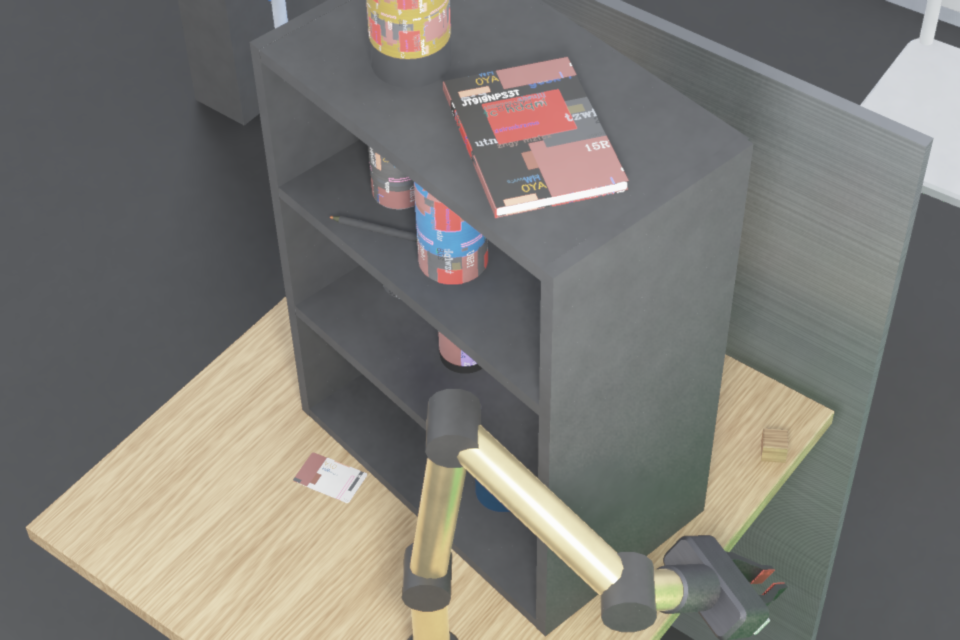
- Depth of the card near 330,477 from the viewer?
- About 2.34 m
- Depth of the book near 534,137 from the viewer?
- About 1.81 m
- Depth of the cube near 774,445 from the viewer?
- About 2.33 m
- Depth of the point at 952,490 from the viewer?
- About 3.43 m
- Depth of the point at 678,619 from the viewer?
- About 3.20 m
